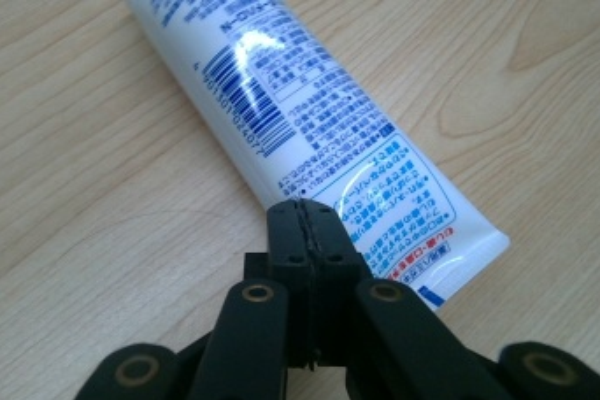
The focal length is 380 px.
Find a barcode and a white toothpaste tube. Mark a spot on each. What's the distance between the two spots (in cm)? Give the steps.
Barcode: at (242, 97), depth ≈ 11.1 cm
White toothpaste tube: at (316, 146), depth ≈ 10.8 cm
Gap in the image plane ≈ 2.6 cm
Depth gap = 11.1 - 10.8 = 0.3 cm
Straight-line distance = √(gap in the image plane² + depth gap²) = √(2.6² + 0.3²) = 2.6 cm
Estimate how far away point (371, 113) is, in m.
0.112
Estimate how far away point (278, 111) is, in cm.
10.9
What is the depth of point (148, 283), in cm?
12.0
